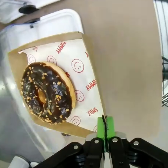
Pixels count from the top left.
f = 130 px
> What's the depth to the point at (x=133, y=130)?
0.540 m
> Which is further into the scene, the point at (x=65, y=18) or the point at (x=115, y=118)?
The point at (x=115, y=118)
> What's the distance from my viewpoint to the point at (x=122, y=88)?
0.470 m
> Please identify which of the point at (x=104, y=71) and the point at (x=81, y=16) is nearest the camera.
The point at (x=81, y=16)
> Tell me the distance from the viewpoint to the point at (x=142, y=62).
0.421 m
> How far apart are the point at (x=81, y=16) and the point at (x=104, y=71) in real space, point to point?
0.199 m
> need distance the point at (x=133, y=130) to the point at (x=115, y=118)
0.109 m
